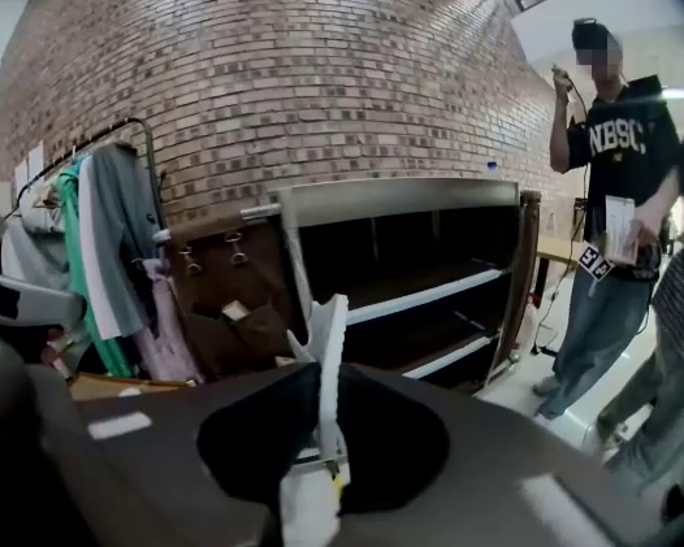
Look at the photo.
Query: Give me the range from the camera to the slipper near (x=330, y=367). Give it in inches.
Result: 4.0 inches
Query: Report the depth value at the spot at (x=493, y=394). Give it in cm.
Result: 81.4 centimeters
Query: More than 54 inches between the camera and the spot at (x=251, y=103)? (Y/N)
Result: N
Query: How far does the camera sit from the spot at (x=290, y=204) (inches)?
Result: 13.8 inches
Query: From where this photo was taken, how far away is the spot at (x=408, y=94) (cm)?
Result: 80.3 centimeters
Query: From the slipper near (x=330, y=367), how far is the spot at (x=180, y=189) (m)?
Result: 1.002 meters
